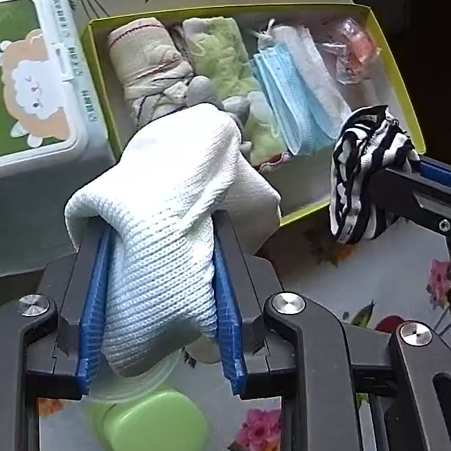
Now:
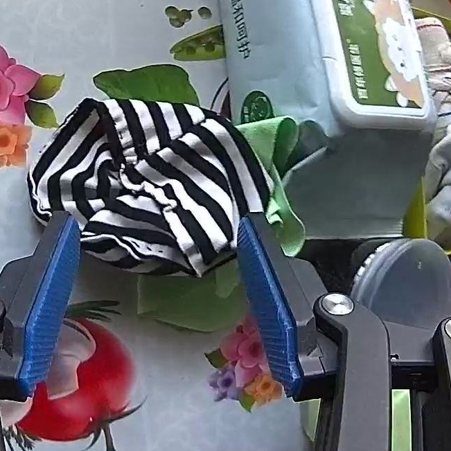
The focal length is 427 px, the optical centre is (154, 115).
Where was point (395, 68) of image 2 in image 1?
[26, 111]
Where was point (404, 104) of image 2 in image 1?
[37, 145]
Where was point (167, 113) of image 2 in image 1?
out of view
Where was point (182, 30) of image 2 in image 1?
out of view
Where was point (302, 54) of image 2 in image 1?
out of view
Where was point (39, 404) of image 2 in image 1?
out of view
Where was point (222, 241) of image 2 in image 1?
out of view
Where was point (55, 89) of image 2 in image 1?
out of view
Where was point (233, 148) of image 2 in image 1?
out of view
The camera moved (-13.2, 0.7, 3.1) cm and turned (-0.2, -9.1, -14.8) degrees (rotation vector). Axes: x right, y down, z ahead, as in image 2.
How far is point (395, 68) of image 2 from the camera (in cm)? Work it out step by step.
In image 1: (26, 111)
Lens distortion: too large to triangulate
Depth by eye: about 16.6 cm
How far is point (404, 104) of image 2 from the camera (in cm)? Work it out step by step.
In image 1: (37, 145)
Lens distortion: too large to triangulate
Depth by eye: about 16.2 cm
